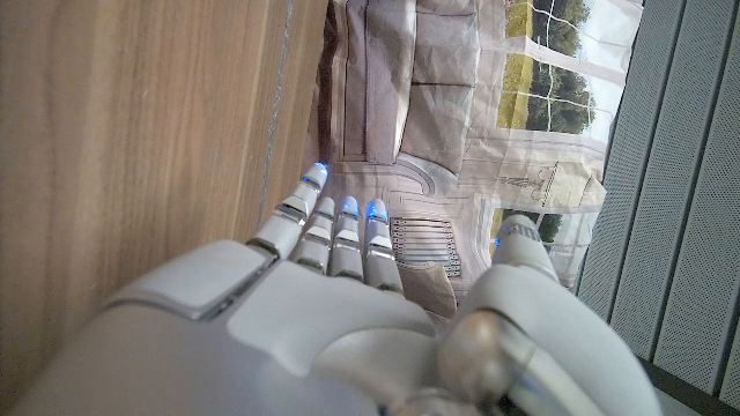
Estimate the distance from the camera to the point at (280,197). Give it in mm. 479
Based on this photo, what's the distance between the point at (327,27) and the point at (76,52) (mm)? 620
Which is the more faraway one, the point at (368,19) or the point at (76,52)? point at (368,19)
